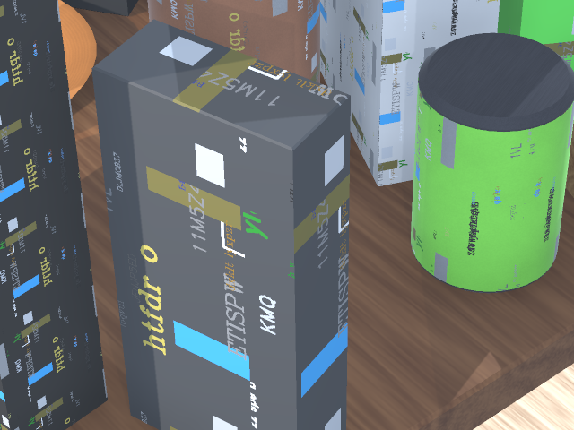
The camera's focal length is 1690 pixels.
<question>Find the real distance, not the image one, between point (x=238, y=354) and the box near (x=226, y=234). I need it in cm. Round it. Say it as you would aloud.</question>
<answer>Seven centimetres.</answer>
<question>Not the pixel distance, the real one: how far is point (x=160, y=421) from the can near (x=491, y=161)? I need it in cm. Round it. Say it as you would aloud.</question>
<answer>Nineteen centimetres.</answer>
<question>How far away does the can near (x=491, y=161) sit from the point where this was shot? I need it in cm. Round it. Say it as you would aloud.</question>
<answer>Seventy-seven centimetres.</answer>
